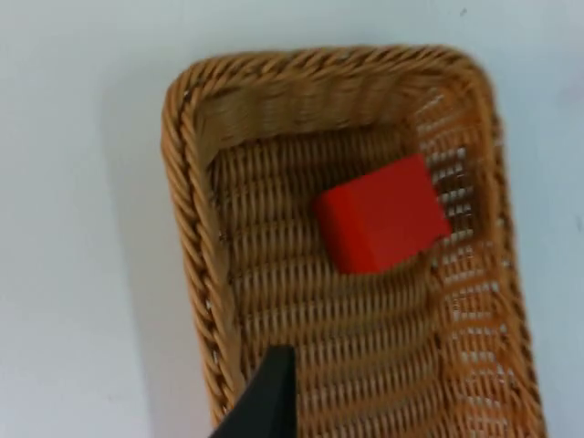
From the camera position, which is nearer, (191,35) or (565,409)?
(191,35)

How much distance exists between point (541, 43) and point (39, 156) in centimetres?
36.0

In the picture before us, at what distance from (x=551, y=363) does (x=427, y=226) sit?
180 mm

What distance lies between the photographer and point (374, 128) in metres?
0.36

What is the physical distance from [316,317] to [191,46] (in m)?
0.18

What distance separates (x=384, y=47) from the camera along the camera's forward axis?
1.008ft

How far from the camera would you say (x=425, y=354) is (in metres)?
0.36

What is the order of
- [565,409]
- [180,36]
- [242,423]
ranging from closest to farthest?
[242,423] < [180,36] < [565,409]

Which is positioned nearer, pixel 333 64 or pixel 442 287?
pixel 333 64

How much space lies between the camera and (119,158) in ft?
1.03

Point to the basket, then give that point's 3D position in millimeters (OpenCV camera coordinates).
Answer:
[187, 229], at (-51, 0, 266)

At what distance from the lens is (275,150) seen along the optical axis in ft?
1.11

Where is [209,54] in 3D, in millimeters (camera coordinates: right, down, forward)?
(-52, -105, 338)

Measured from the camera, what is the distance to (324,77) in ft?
0.97

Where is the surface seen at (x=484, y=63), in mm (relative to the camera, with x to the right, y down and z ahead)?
(136, -119, 407)

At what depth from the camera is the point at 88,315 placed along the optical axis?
0.30 meters

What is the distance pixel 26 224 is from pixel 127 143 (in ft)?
0.22

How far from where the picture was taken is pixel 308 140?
346 millimetres
